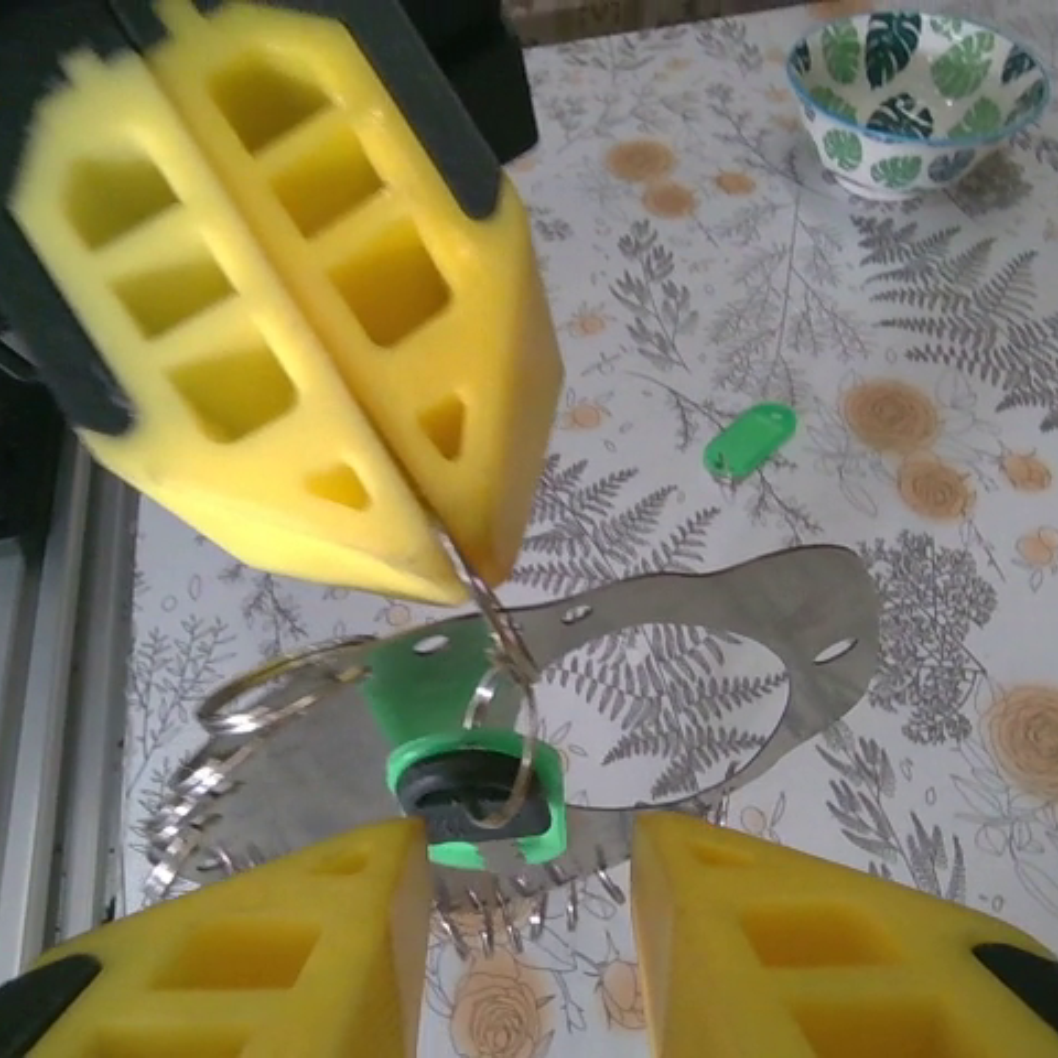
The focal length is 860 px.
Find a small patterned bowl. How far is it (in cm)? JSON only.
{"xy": [907, 93], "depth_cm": 46.8}
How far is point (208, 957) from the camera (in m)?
0.07
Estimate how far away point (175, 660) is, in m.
0.32
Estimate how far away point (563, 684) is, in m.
0.31
